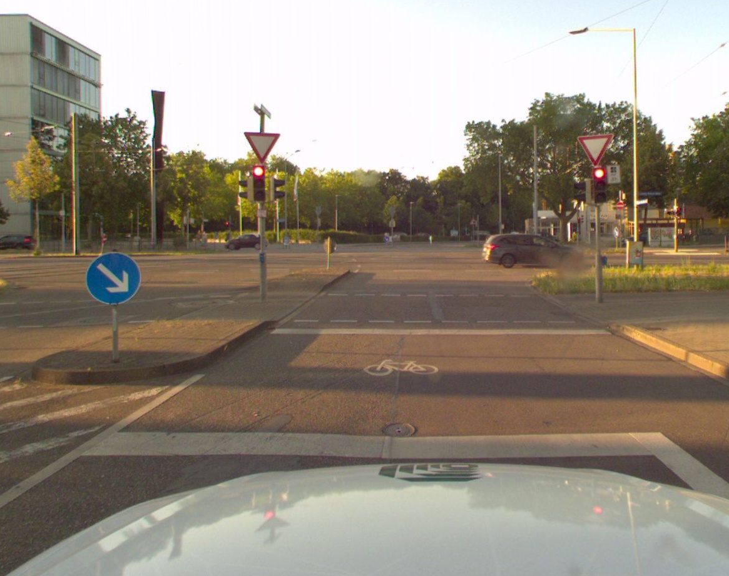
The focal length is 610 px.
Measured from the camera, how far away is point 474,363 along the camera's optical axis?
7.53 m

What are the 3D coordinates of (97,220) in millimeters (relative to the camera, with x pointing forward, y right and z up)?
(74571, -30993, 8120)

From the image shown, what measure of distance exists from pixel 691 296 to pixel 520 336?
7373 millimetres

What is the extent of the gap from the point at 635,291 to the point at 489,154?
5921cm

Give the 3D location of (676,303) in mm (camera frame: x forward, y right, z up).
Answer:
(12729, 6853, -342)

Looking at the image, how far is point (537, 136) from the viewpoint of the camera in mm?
60864

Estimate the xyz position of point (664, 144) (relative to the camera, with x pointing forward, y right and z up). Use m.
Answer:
(55.87, 29.43, 13.82)

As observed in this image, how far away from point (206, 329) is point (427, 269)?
16434mm

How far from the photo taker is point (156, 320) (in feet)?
38.1

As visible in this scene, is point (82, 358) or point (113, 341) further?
point (113, 341)

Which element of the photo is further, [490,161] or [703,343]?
[490,161]

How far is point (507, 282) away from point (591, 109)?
172ft

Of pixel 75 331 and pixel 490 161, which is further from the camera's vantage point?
pixel 490 161

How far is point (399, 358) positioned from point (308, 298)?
737 cm

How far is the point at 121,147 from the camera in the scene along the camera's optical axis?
74.7 meters

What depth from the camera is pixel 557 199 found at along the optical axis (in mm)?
60534

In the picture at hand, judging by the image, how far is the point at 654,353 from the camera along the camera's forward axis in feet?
25.5

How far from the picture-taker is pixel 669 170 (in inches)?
2131

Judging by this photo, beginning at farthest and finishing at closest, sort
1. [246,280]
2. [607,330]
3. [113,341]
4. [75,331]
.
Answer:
1. [246,280]
2. [75,331]
3. [607,330]
4. [113,341]

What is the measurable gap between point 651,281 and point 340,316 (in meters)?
9.89

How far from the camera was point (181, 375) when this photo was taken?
720 centimetres

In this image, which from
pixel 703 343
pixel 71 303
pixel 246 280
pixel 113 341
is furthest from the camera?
pixel 246 280

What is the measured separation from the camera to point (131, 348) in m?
8.03
